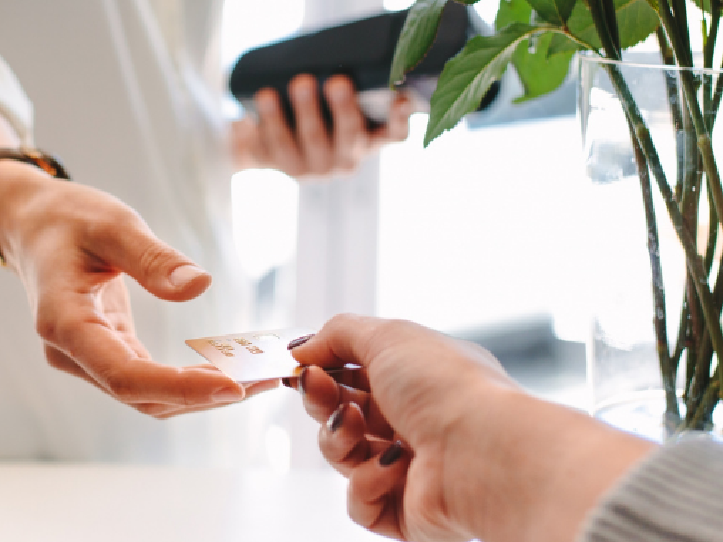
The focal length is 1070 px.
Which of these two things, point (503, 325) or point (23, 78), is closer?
point (23, 78)

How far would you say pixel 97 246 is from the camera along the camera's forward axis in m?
0.69

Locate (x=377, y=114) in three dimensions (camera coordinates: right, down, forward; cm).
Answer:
(2, -18, 126)

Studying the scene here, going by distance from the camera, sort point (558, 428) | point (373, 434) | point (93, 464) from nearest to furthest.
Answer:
point (558, 428)
point (373, 434)
point (93, 464)

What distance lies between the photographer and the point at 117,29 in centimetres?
114

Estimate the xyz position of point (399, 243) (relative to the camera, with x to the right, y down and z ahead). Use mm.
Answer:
(73, -54, 2199)

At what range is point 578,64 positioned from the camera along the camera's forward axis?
0.58 meters

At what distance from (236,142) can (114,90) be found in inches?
8.0

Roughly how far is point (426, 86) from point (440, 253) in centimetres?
107

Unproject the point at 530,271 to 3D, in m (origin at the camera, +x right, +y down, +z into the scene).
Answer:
(0.34, 0.00, 2.22)

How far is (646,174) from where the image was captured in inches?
20.8

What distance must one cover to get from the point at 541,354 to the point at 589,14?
1856 millimetres

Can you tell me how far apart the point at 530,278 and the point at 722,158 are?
1730 mm

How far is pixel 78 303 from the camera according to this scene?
68 centimetres

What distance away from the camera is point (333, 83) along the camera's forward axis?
4.01 ft

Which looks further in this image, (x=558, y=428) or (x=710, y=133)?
(x=710, y=133)

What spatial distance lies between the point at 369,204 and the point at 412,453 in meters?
1.56

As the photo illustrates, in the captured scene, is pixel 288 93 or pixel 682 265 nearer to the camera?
pixel 682 265

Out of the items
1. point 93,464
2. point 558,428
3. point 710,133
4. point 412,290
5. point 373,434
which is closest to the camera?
point 558,428

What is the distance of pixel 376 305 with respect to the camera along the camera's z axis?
215cm

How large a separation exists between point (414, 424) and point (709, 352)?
146mm

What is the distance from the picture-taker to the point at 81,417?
45.5 inches

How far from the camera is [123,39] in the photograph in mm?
1146
